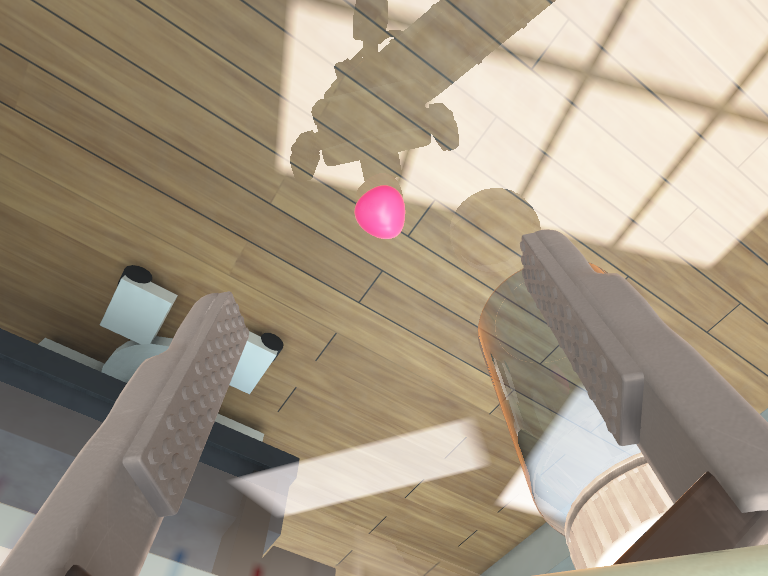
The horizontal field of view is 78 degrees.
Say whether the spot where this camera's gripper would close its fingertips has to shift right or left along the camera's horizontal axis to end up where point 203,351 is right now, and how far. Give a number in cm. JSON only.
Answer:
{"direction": "left", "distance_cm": 4.1}

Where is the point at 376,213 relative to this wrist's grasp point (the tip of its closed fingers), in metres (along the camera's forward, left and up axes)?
(0.058, 0.001, 0.030)

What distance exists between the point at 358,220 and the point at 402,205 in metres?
0.019

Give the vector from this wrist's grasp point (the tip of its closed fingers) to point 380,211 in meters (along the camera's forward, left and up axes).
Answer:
(0.058, 0.000, 0.031)

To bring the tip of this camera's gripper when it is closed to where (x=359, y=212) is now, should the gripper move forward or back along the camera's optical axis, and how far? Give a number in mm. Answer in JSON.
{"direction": "forward", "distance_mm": 63}

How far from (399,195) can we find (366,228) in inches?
0.77

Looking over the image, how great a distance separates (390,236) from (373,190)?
0.020 metres

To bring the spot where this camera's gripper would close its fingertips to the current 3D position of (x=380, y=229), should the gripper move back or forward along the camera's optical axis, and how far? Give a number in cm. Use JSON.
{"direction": "forward", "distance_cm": 6.1}

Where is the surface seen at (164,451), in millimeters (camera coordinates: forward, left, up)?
(89, 41, -31)

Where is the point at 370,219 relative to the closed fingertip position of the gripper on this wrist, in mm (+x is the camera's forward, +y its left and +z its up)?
(60, 4, 28)

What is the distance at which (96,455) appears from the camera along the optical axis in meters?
0.083

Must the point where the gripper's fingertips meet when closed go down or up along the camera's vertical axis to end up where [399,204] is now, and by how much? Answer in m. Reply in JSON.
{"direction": "up", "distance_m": 0.034}

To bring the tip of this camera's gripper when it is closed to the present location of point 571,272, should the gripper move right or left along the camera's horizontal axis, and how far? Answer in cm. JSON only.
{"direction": "right", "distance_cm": 4.3}

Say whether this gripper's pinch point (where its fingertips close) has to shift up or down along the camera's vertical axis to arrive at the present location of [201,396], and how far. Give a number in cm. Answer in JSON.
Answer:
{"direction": "down", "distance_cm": 2.5}

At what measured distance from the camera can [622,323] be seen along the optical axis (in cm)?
8.6

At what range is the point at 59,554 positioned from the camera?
0.219 feet

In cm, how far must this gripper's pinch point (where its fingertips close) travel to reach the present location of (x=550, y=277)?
4.8

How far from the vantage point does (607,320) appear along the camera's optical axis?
0.087 metres

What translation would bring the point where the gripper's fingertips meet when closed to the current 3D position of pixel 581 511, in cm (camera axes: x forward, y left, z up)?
(0.2, -5.8, -6.4)

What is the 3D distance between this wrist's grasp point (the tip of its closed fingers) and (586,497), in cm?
8.6
